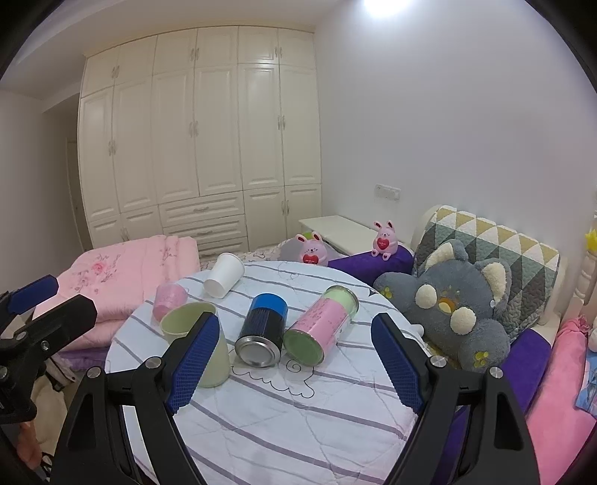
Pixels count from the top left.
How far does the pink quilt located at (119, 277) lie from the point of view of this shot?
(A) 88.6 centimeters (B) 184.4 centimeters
A
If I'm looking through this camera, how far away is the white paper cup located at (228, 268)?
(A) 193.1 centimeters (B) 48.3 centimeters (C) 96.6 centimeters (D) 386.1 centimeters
B
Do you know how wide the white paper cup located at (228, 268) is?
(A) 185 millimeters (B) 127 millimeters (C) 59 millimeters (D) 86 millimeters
C
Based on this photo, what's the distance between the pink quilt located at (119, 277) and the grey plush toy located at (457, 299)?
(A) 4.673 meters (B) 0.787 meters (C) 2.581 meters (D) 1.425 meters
D
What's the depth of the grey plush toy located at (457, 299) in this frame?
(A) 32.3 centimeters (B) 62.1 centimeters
B
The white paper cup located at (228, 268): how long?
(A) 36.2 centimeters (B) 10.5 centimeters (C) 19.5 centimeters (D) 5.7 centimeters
B
